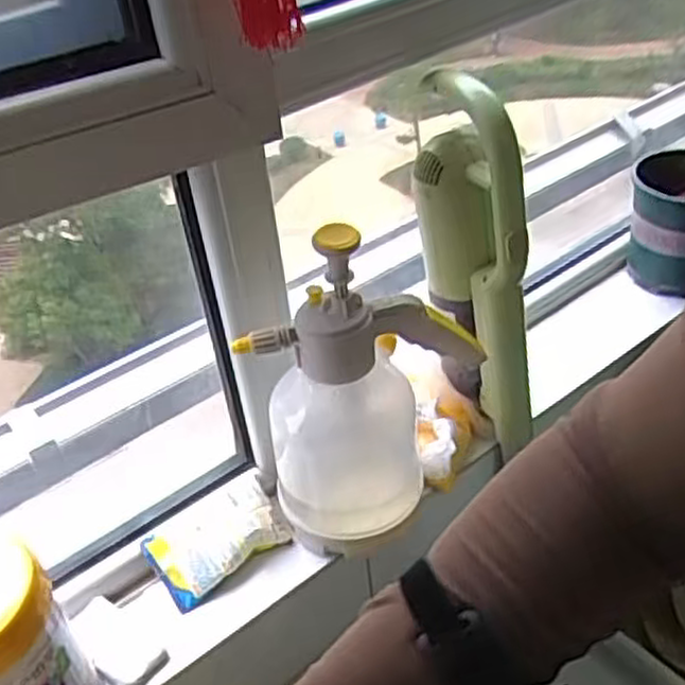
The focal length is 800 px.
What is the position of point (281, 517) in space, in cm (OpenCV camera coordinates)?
(-6.7, 19.3, 87.3)

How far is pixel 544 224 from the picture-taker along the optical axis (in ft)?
4.22

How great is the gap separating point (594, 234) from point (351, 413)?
0.61m

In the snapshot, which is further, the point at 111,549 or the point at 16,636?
the point at 111,549

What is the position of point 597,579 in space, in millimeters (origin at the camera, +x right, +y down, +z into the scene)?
(130, 121, 404)

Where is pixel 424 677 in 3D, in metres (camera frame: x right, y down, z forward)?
(0.042, 0.169, 0.399)

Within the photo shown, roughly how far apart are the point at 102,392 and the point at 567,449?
3.351 ft

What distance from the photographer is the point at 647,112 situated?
71.37 inches

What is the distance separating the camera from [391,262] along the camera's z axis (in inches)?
62.36

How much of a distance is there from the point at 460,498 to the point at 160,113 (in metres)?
0.57

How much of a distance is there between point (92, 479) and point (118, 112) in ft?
2.54

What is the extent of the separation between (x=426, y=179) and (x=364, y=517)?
336mm

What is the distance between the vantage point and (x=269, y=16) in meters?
0.48

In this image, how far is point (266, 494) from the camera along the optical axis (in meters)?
0.90

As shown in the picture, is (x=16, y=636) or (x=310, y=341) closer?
(x=16, y=636)

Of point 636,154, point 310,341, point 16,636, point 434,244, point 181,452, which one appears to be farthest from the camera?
point 636,154

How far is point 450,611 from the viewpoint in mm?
407

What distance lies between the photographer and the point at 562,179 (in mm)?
1737

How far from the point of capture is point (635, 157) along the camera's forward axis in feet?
5.94

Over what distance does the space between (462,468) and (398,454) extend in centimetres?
13.2

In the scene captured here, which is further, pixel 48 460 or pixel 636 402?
pixel 48 460

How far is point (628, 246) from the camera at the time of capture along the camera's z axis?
114.2 centimetres

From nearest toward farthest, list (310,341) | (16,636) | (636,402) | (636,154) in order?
(636,402) → (16,636) → (310,341) → (636,154)
